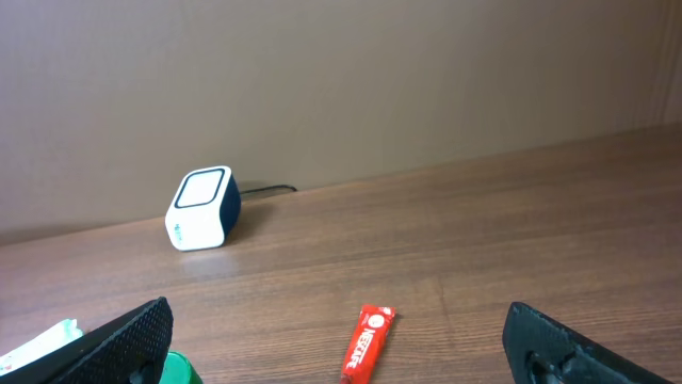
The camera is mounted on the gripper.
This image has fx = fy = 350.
> how far is the red sachet at (375, 320) off the gripper line vertically in the hand cam
In m, please. Leave out the unit. Count up as positive.
-0.172
> How far is the red sachet at (375, 320) beyond where the jaws currently end, along the gripper axis? In m, please. Leave out the unit.
0.170
> Is the red sachet at (375, 320) to your left, gripper-wise? (yes/no)
No
